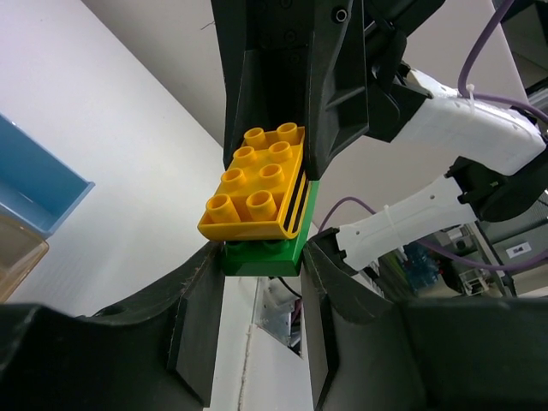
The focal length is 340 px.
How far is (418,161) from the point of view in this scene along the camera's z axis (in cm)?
79.1

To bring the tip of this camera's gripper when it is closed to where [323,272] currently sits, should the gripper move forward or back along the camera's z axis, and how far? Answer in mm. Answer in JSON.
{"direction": "back", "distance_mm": 47}

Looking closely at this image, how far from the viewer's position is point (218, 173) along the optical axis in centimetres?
67.1

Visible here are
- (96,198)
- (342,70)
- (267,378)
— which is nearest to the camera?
(342,70)

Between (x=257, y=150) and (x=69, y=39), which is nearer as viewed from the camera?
(x=257, y=150)

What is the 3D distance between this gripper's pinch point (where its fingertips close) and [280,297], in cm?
46.5

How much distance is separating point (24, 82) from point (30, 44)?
75 mm

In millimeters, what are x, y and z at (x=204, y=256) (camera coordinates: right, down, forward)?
(-26, 18, 121)

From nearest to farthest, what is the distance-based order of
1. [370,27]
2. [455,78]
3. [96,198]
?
[370,27] → [96,198] → [455,78]

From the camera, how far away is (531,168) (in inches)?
15.10

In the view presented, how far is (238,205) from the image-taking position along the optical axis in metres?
0.121

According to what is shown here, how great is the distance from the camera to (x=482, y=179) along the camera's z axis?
431 mm

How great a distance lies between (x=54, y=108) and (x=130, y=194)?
0.142 m

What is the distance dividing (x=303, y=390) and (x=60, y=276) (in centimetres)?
41.3

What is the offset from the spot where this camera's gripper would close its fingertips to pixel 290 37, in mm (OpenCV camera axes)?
(14, -115, 41)

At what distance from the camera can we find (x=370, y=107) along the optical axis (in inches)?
11.32

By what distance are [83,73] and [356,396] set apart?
1.905 ft

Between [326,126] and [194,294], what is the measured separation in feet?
0.336

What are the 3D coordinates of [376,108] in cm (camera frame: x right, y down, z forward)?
(8.5, -8.4, 28.8)

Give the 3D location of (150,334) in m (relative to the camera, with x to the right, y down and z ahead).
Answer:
(-0.024, 0.024, 0.063)

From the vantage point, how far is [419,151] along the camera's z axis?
77.4cm

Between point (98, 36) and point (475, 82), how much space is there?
70.8 centimetres

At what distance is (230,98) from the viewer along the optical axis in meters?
0.164

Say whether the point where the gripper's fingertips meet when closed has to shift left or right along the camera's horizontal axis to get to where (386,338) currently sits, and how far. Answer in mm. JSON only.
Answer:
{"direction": "right", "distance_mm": 21}

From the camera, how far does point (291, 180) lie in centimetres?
12.5

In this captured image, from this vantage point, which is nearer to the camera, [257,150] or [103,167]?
[257,150]
